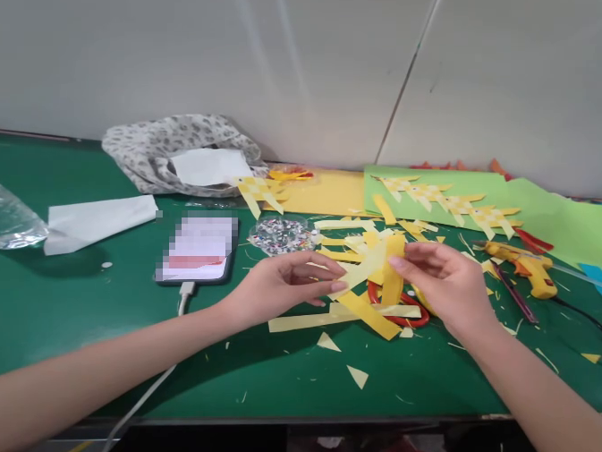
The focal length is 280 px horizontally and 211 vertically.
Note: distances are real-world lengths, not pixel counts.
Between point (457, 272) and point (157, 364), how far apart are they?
268 millimetres

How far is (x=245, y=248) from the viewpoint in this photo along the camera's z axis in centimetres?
39.7

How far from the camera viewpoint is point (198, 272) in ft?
1.137

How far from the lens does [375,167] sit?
613 millimetres

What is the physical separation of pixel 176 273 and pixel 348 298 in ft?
0.680

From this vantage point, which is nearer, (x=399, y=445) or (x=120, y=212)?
(x=120, y=212)

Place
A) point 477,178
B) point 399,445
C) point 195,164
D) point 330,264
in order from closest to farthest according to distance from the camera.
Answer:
point 330,264, point 195,164, point 477,178, point 399,445

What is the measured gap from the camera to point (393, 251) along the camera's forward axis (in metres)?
0.263

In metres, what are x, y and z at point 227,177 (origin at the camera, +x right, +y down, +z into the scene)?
(-0.116, -0.102, 0.495)

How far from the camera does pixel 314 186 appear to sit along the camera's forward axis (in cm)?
56.4

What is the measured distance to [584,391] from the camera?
0.764 ft

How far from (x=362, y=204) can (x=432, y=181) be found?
0.193 m

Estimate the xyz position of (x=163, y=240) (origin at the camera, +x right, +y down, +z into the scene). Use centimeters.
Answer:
(-17.5, 2.6, 39.3)

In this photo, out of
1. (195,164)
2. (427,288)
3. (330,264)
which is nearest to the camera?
(427,288)

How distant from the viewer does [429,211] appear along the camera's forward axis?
0.500m

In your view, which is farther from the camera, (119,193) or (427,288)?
(119,193)

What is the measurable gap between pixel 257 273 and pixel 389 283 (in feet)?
0.436

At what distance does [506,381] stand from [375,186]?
462mm

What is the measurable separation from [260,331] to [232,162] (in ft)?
1.297

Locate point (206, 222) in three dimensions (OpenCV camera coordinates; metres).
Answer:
(-0.137, -0.005, 0.445)

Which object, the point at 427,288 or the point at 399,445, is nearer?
the point at 427,288

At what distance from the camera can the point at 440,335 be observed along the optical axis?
0.282 metres

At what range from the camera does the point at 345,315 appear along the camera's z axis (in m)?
0.299
